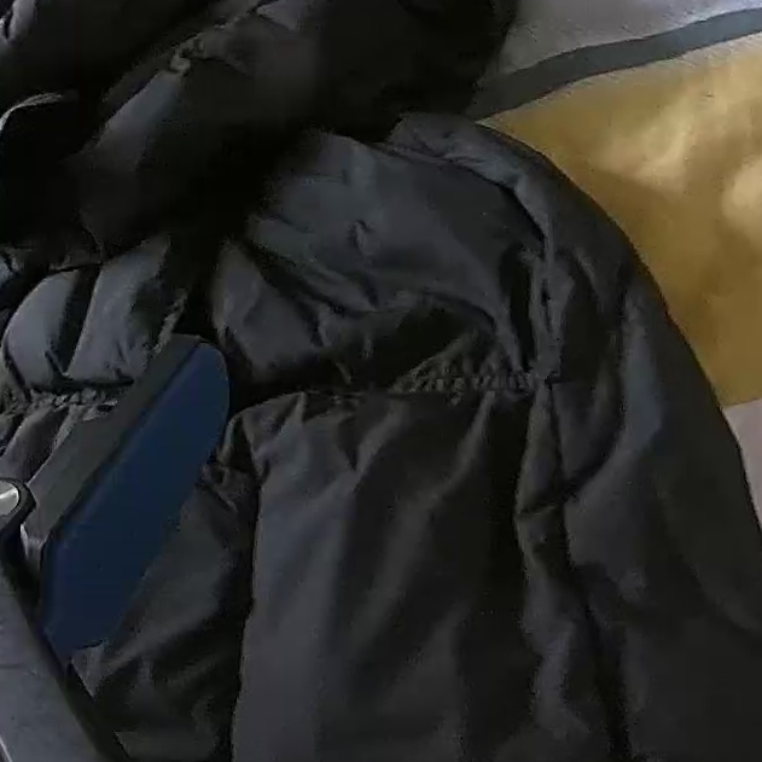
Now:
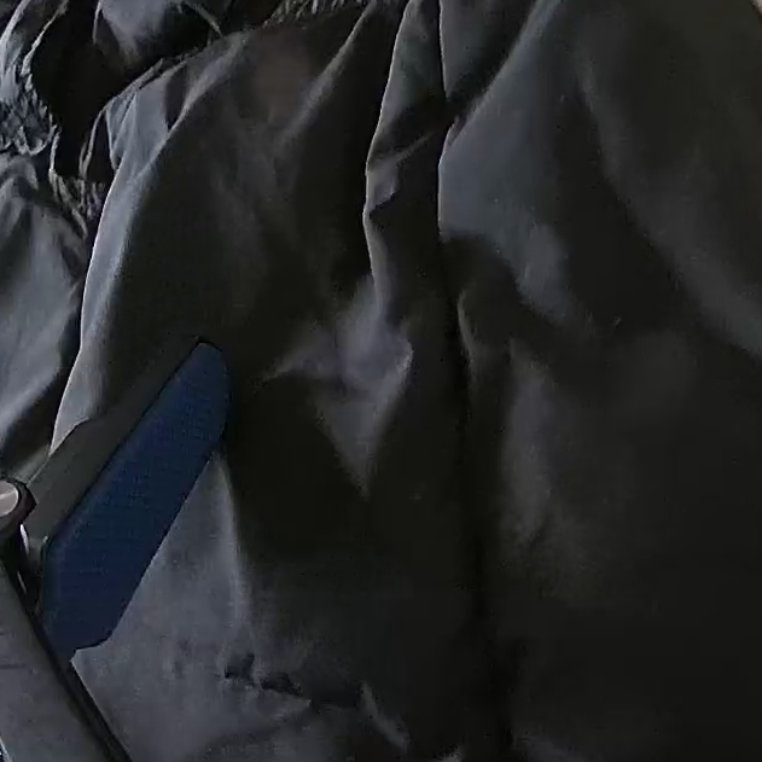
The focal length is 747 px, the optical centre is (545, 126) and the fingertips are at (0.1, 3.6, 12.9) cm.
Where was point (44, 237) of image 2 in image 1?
[194, 507]
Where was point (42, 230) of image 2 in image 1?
[193, 501]
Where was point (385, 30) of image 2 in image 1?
[508, 422]
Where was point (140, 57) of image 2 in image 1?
[271, 378]
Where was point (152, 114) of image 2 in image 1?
[328, 448]
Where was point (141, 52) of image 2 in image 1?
[273, 375]
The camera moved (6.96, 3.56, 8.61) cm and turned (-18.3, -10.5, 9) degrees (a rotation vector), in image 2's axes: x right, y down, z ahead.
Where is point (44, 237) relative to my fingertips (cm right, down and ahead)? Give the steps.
Match in image 1: (194, 507)
Lens distortion: too large to triangulate
Estimated depth ≈ 15.7 cm
Right of the camera ≈ -12.8 cm
Down from the camera ≈ 2.8 cm
From the fingertips = (right, down, depth) - fingertips = (-12.8, 2.8, 15.7) - (0.1, 3.6, 12.9) = (-12.9, -0.8, 2.8) cm
Would the fingertips close on that exact spot? no
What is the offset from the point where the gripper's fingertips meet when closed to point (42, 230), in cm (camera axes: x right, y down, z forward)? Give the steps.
Match in image 1: (193, 501)
Lens distortion: too large to triangulate
Estimated depth ≈ 15.8 cm
Right of the camera ≈ -12.9 cm
Down from the camera ≈ 2.7 cm
From the fingertips = (right, down, depth) - fingertips = (-12.9, 2.7, 15.8) - (0.1, 3.6, 12.9) = (-13.0, -0.9, 2.9) cm
Would the fingertips close on that exact spot? no
